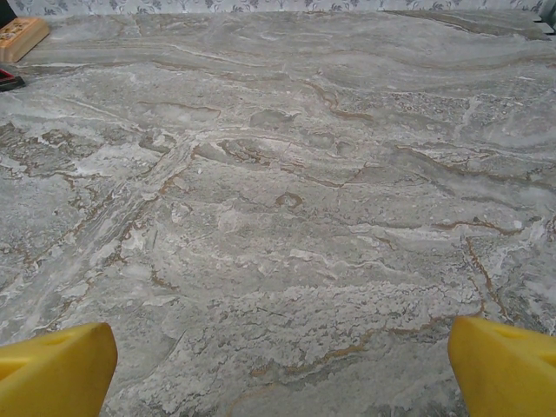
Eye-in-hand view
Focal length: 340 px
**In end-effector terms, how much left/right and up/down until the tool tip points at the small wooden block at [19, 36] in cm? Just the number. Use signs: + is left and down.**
(+24.1, -8.3)

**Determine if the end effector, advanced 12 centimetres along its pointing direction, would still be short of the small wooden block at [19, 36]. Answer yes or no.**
yes

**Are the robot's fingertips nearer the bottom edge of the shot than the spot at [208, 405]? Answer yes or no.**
no

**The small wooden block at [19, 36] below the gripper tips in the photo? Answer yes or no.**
no

